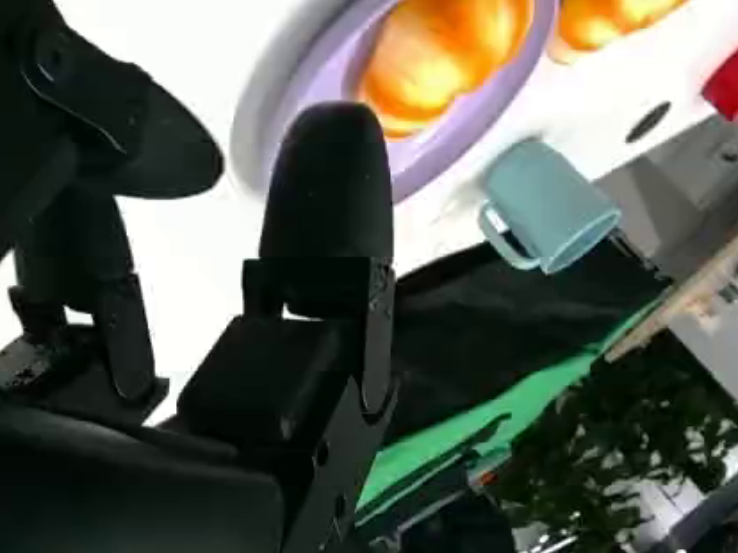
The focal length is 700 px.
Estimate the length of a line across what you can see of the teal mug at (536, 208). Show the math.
True span ≈ 11.1 cm
Opposite edges: (492, 164), (582, 254)
Apparent span = √((582 - 492)² + (254 - 164)²) = 127 px
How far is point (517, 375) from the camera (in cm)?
104.0
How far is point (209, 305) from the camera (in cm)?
48.8
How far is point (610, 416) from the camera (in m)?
3.800
